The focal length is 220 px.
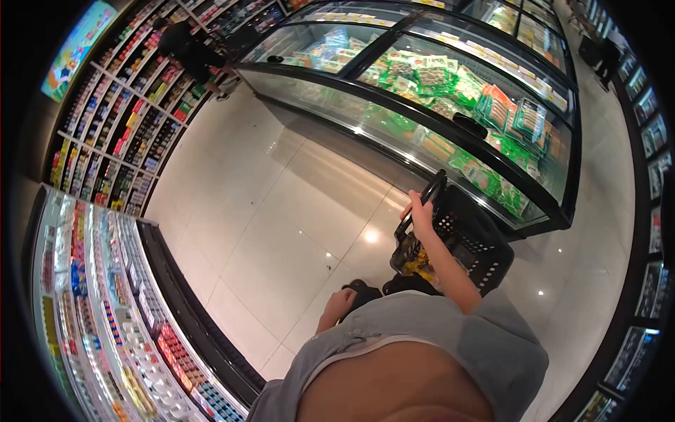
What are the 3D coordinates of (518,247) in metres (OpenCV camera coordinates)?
(1.148, 0.181, 1.092)

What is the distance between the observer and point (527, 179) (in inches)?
18.65

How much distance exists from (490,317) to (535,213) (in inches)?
33.83

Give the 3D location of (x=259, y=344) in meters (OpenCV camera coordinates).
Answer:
(-0.650, 0.926, 1.317)

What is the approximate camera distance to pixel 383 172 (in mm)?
1388

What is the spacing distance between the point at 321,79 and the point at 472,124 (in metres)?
0.542

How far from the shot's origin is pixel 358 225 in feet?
4.495

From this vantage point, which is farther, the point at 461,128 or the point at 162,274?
the point at 162,274

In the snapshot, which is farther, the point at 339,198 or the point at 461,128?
the point at 339,198

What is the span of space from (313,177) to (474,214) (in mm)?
1064

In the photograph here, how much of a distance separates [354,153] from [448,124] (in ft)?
2.975

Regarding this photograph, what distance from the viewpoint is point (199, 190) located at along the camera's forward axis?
1646mm

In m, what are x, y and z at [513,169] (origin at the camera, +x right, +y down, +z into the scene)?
(0.497, -0.152, 0.489)

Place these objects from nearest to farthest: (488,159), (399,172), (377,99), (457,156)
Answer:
(488,159) → (377,99) → (457,156) → (399,172)

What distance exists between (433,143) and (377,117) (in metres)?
0.295

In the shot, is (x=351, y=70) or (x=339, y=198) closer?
(x=351, y=70)

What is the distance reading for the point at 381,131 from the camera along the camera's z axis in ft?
3.082

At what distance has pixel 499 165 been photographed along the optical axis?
1.652 feet

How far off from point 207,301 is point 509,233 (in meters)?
2.135

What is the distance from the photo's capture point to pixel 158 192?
187.5 centimetres

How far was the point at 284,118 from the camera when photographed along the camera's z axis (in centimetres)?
148.7

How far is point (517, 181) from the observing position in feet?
1.604

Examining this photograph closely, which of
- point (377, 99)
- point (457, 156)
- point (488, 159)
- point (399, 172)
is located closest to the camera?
point (488, 159)
